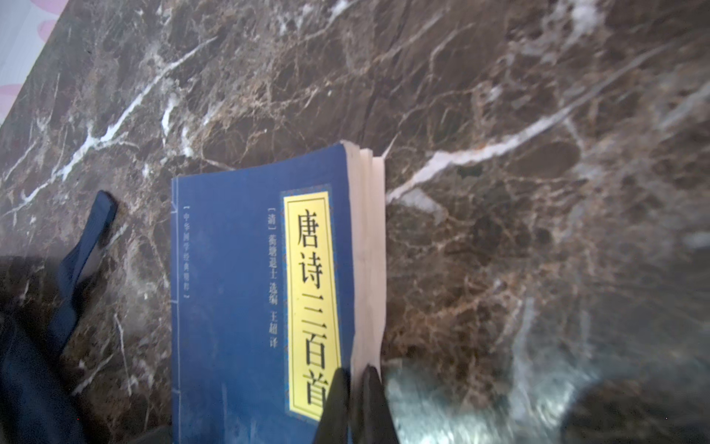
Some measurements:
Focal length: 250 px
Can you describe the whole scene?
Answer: A blue paperback with Chinese writing lies on a brown marble surface with white veins, and two dark gripper tips reach in from the bottom edge beside its page edges. A dark strap and some dark material are at the left, and a pale patch with pink shapes shows in the top left corner. Light reflects off the marble near the bottom right.
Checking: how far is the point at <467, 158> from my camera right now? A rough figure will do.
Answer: 98 mm.
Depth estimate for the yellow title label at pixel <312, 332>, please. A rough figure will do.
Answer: 105 mm.
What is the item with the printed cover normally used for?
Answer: Reading
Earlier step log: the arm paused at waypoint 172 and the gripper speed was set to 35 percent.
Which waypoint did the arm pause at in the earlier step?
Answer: Waypoint 172
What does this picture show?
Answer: A blue book with a yellow title panel in Chinese lies on a dark brown marble surface, with dark gripper tips at the bottom edge.
